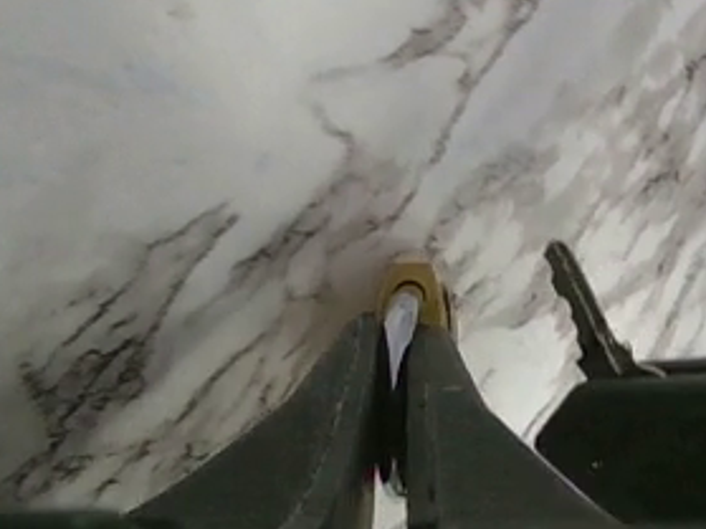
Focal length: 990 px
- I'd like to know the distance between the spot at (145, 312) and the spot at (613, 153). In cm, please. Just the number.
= 13
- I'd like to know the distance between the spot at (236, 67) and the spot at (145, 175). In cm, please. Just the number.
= 2
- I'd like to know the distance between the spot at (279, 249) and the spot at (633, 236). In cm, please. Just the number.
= 12
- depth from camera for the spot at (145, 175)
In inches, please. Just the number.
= 6
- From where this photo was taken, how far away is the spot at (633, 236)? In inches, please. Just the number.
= 10
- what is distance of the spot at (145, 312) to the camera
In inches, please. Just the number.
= 6
